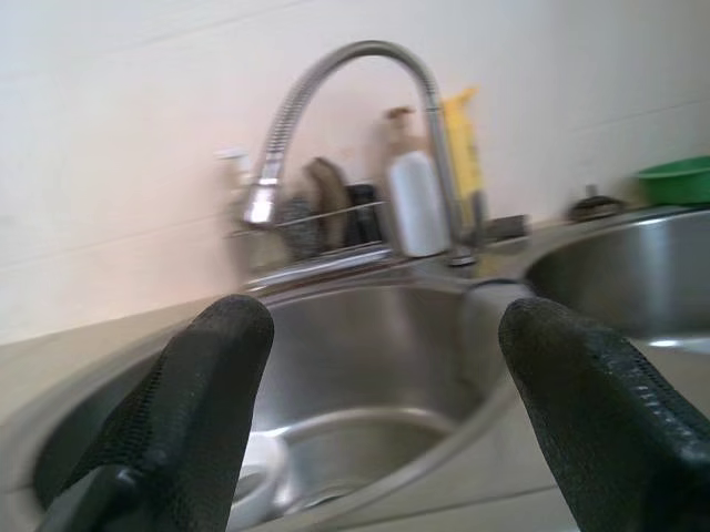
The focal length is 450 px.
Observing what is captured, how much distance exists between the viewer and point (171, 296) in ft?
2.071

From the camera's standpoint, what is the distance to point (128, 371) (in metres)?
0.435

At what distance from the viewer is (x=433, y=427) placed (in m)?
0.490

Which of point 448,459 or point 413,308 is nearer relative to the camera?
point 448,459

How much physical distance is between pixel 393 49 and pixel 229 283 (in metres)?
0.369

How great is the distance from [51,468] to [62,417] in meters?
0.053

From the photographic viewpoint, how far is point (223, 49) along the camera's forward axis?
568 millimetres

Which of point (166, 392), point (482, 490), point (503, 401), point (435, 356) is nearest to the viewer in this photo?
point (166, 392)

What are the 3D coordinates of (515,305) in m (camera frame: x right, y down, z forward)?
(0.036, 0.009, 0.101)

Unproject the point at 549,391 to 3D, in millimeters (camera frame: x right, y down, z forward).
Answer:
(35, 23, 81)

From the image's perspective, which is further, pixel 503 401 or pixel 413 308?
pixel 413 308

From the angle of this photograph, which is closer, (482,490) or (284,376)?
(482,490)

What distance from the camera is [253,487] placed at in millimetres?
417

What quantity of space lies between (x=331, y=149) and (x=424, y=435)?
36.9cm

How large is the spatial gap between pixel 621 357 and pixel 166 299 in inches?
25.34

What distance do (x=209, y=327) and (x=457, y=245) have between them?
444 millimetres

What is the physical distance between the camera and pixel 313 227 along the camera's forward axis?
552 millimetres

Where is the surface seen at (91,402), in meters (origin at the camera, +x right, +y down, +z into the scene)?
(-0.231, 0.121, 0.389)

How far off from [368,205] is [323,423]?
0.266 meters

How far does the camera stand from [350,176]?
600mm

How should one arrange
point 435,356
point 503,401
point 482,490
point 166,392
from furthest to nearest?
1. point 435,356
2. point 503,401
3. point 482,490
4. point 166,392

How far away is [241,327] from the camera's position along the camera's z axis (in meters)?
0.086

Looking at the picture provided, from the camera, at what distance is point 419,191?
54.5 cm
